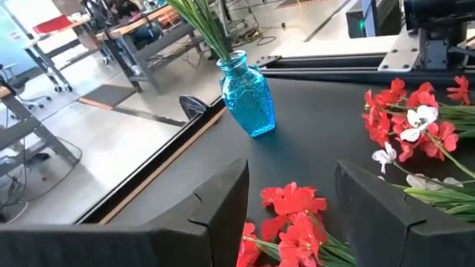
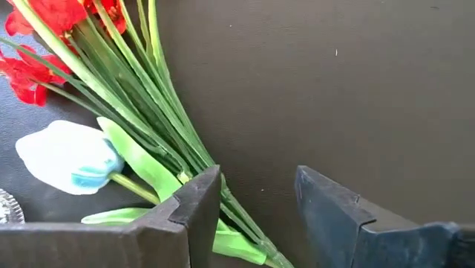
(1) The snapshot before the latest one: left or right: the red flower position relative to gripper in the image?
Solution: right
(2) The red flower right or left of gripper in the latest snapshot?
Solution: left
